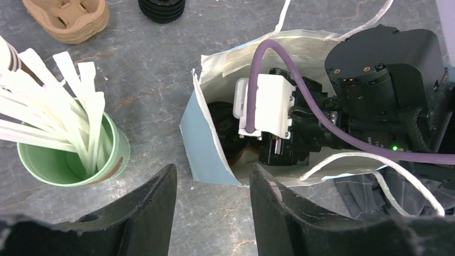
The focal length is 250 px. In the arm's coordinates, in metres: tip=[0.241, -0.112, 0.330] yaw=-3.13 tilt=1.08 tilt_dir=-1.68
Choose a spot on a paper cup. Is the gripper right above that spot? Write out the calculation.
Paper cup: at (55, 166)
Going straight down, the gripper lands at: (173, 180)
Gap right in the image ≈ -0.170 m
Gap up in the image ≈ 0.017 m
Image right, in the arm's axes = (cos(yaw), sin(yaw)) = (cos(-3.13), sin(-3.13)) = (-1.000, -0.012)
Image up, in the arm's axes = (-sin(yaw), cos(yaw)) = (0.012, -1.000)
Move = gap right * image right + gap up * image up = -0.170 * (-1.000, -0.012) + 0.017 * (0.012, -1.000) = (0.170, -0.015) m
New position = tip + move = (0.241, -0.112) + (0.170, -0.015) = (0.411, -0.127) m
Length of the move = sqrt(0.170^2 + (-0.015)^2) = 0.171 m
Lined up (within 0.02 m)? 0.171 >= 0.02, so no
